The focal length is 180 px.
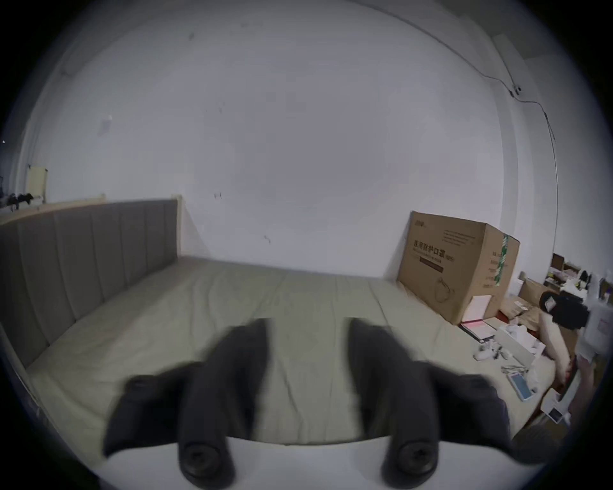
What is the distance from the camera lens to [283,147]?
958 mm

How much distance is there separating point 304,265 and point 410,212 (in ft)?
2.70

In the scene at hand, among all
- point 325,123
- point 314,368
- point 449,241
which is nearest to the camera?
point 314,368

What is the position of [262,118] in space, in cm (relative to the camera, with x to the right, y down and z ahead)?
(-26.6, -76.4, 89.8)

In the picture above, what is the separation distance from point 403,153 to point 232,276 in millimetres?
1306

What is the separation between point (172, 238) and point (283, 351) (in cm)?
93.1

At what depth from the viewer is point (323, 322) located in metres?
0.61

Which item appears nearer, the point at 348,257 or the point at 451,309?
the point at 451,309

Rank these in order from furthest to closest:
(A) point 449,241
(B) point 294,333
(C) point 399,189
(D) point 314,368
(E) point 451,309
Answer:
(C) point 399,189 > (A) point 449,241 > (E) point 451,309 > (B) point 294,333 > (D) point 314,368

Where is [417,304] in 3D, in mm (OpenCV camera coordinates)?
(587, 315, 821)

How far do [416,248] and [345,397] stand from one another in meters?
1.02

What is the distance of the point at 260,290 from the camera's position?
77.9 centimetres

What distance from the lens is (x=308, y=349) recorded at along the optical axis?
46.9 cm

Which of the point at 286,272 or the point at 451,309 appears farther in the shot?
the point at 286,272

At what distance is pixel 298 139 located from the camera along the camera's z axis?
95.4 centimetres

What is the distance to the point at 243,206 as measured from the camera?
1016 mm

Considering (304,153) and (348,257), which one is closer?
(304,153)

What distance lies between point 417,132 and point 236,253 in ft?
4.96

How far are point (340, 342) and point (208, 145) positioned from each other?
1.22 m

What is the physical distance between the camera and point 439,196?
1107 millimetres

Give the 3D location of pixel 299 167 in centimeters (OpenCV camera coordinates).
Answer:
(-4.2, -45.7, 99.6)

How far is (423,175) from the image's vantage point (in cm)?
106.6

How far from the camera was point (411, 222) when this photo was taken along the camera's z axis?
112.6 cm
